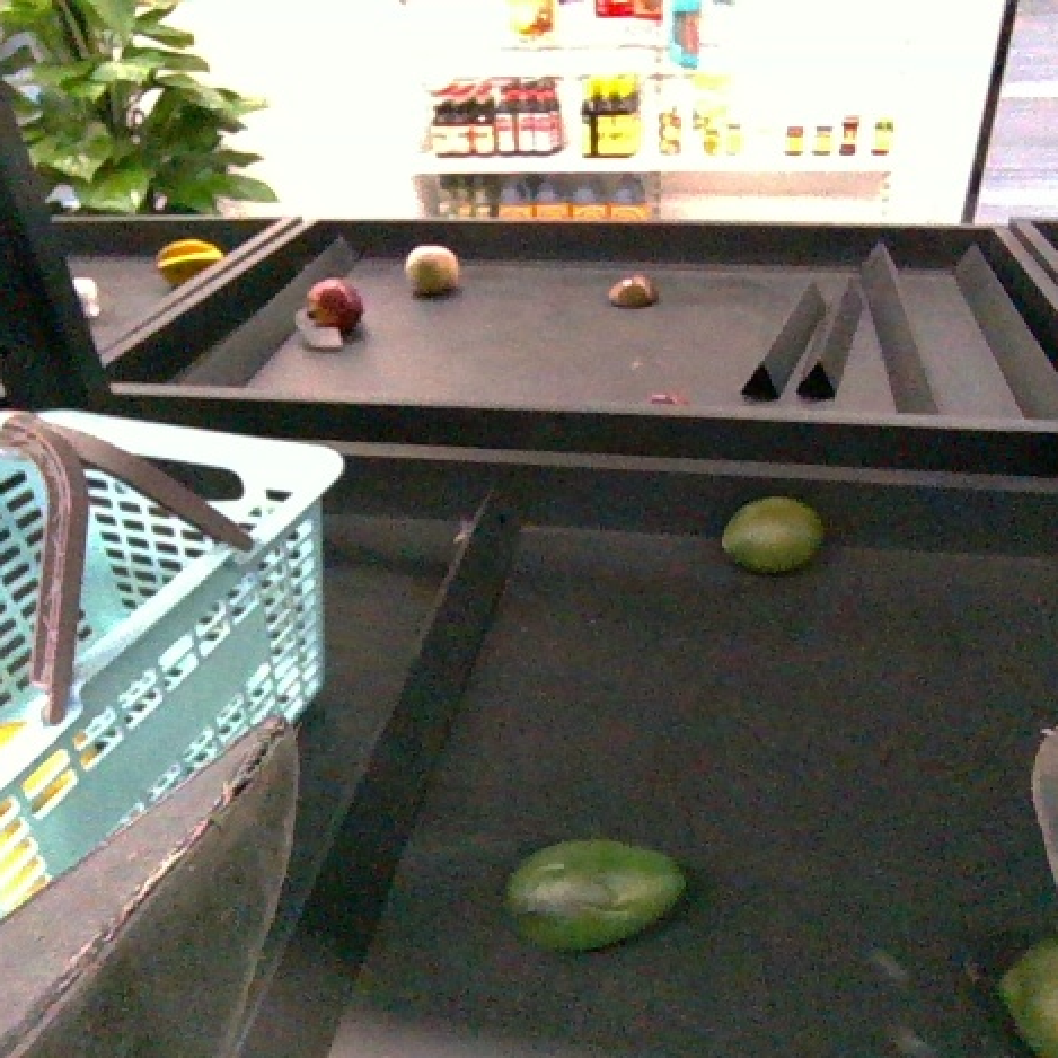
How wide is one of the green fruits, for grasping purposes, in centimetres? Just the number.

6.2

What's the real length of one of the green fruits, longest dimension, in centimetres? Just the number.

9.6

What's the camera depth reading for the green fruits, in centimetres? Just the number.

49.8

